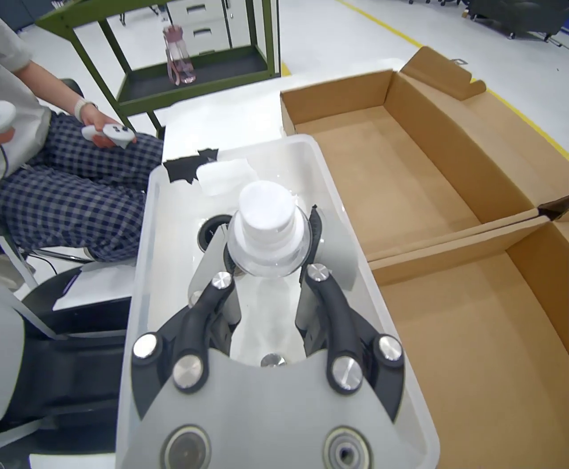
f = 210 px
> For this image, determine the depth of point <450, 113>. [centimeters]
Roughly 29.1 cm.
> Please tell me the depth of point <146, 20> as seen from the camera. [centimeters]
Roughly 304.3 cm.
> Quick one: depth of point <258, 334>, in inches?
Roughly 9.3 in.
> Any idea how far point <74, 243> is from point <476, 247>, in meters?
Roughly 0.728 m.
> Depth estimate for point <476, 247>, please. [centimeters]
Roughly 19.8 cm.
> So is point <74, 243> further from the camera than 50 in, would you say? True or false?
False.
